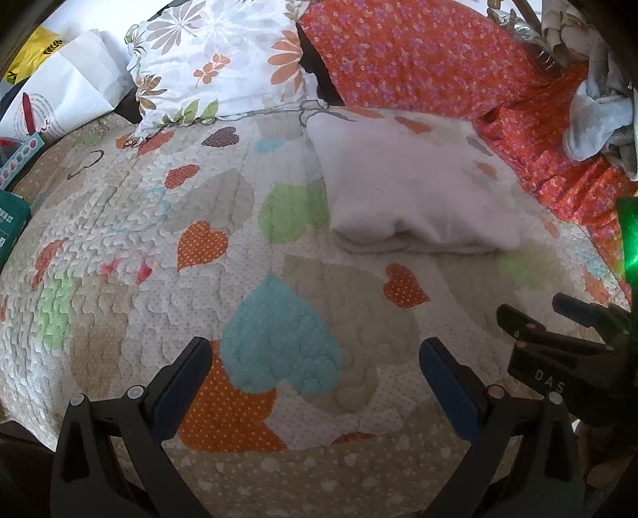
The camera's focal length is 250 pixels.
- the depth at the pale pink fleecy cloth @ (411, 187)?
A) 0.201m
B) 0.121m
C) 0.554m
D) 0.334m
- A
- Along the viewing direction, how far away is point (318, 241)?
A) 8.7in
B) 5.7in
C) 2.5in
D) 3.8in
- A
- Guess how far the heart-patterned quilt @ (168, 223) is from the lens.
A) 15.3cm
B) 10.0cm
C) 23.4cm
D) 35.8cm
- C
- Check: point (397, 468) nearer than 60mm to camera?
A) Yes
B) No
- B
